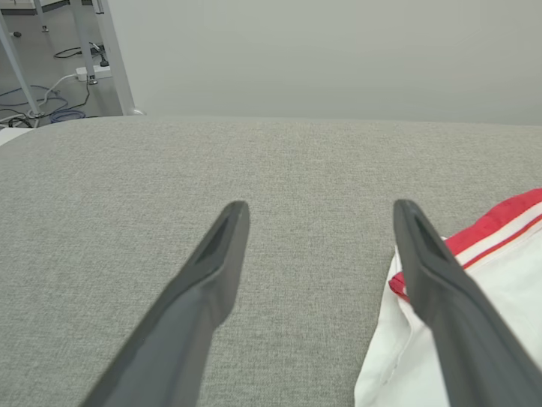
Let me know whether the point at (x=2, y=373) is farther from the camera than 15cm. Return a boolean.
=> True
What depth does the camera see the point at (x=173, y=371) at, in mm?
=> Looks like 66mm.
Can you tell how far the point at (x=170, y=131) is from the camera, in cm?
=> The camera is 41cm from the point at (x=170, y=131).
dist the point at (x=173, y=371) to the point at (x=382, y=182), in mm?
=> ~275mm
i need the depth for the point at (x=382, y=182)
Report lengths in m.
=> Estimated at 0.31m.
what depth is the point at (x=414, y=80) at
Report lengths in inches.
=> The camera is 24in from the point at (x=414, y=80).
